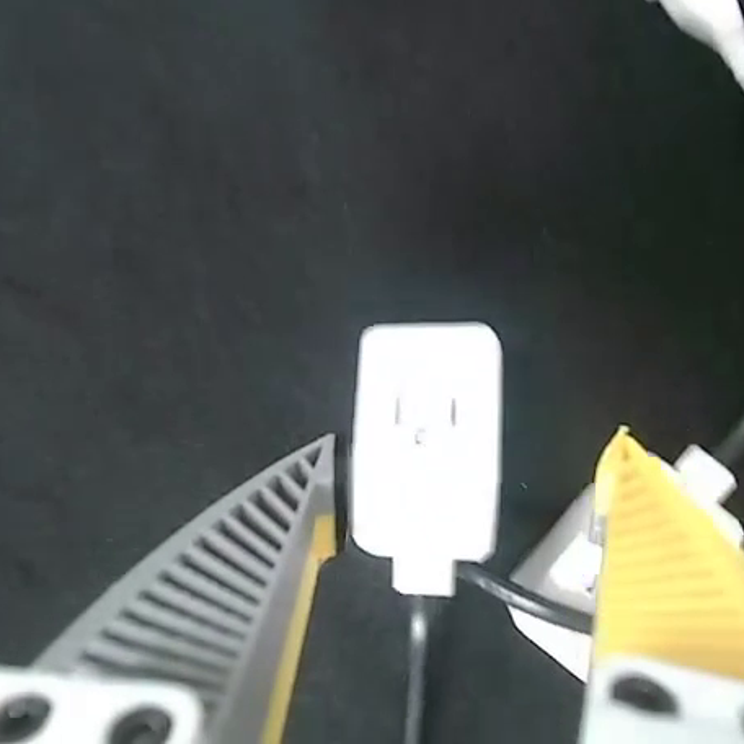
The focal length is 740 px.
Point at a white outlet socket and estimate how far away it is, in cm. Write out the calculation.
Location: (428, 441)
Edge pixels: (422, 596), (429, 324)
Size in the image = sqrt((429 - 422)^2 + (596 - 324)^2) = 272 px
Actual size ≈ 4.5 cm
Distance from the camera = focal length * actual size / size in the image = 740 * 4.5 / 272 = 12.2 cm
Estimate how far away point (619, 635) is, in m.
0.083
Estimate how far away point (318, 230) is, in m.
0.175
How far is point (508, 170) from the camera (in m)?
0.172
